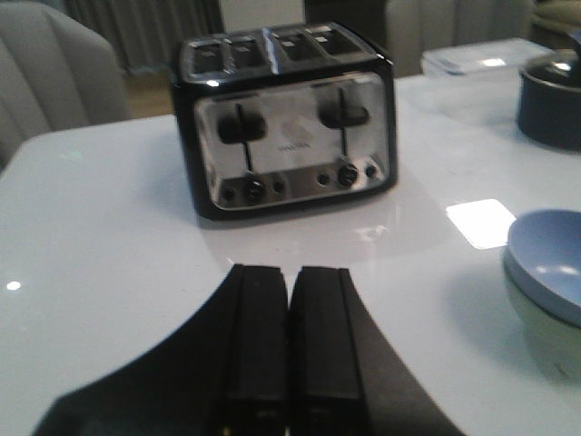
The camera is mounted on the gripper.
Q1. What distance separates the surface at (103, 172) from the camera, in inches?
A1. 28 in.

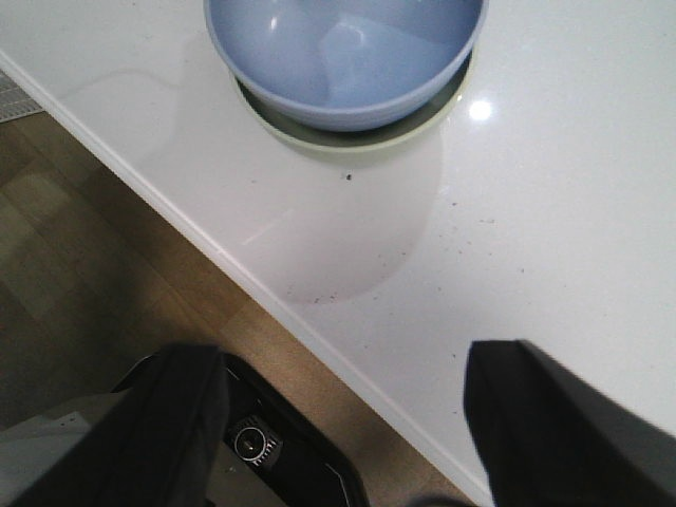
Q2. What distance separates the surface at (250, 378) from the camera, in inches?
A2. 39 in.

